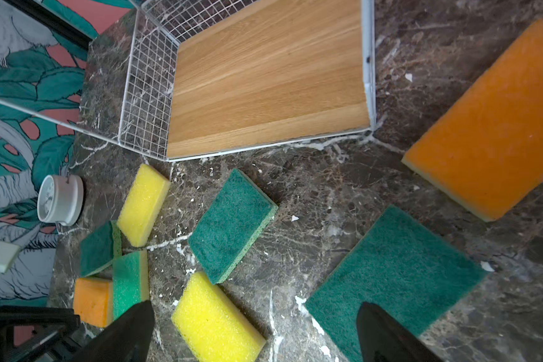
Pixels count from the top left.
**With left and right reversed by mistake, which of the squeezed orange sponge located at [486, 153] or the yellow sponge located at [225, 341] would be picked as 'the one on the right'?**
The yellow sponge

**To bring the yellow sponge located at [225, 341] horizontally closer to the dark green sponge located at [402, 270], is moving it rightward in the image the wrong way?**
No

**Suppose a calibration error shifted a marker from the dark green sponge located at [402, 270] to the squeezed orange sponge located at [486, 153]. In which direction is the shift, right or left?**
Right

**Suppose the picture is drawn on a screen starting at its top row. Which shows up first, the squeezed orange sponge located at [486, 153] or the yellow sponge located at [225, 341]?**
The squeezed orange sponge

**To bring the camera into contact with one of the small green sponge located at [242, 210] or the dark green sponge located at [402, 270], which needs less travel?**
The dark green sponge

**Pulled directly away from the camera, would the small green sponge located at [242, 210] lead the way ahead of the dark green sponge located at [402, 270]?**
Yes

